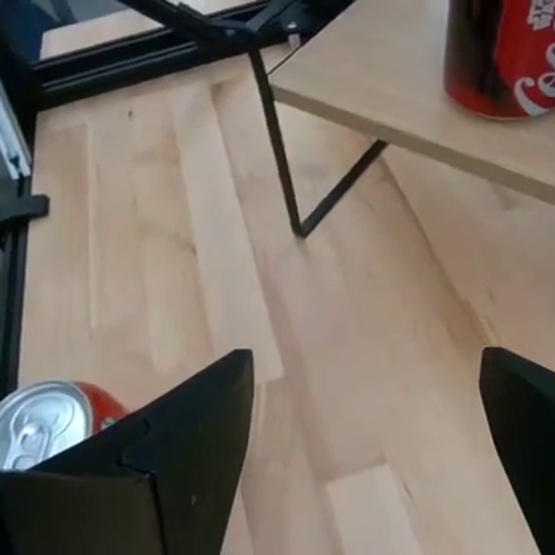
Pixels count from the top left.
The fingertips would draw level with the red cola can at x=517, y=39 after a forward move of 5.8in.
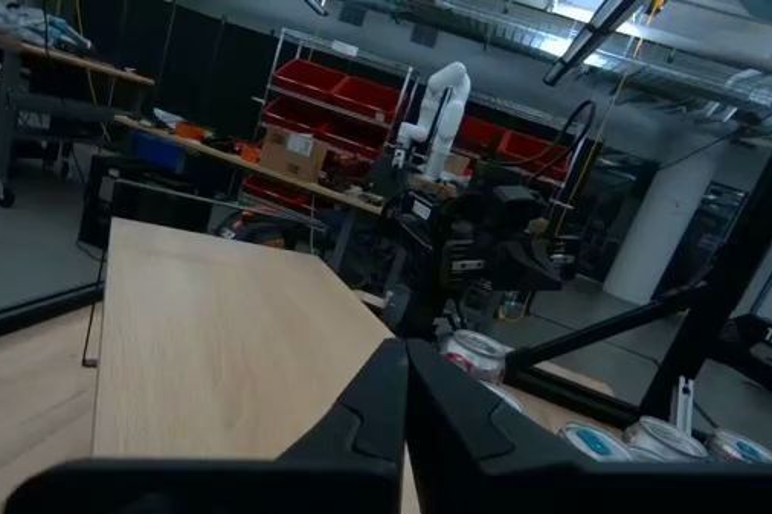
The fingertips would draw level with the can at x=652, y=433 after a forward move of 10.1in.
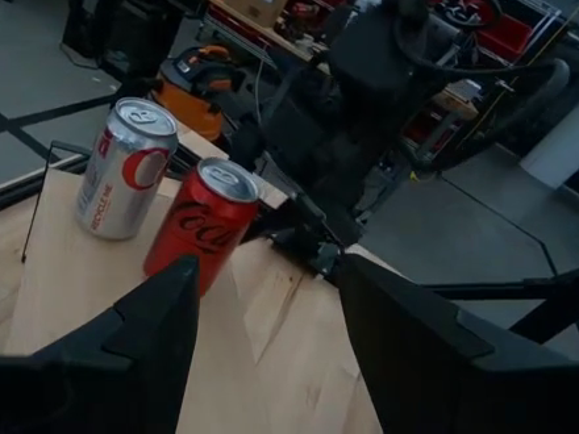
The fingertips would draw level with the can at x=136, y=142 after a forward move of 9.4in.
